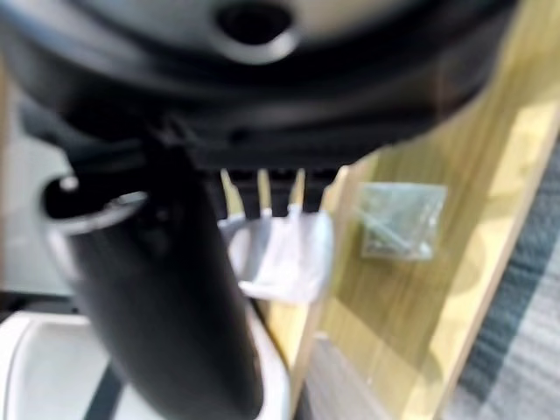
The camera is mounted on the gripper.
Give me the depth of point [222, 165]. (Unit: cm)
7.3
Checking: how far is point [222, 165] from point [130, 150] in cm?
2.2
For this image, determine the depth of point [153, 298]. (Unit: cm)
7.4
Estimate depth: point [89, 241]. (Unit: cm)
6.1
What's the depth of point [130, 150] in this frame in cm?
6.2
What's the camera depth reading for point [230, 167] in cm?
7.4
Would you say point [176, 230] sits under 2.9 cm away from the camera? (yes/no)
no
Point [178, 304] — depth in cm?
7.8
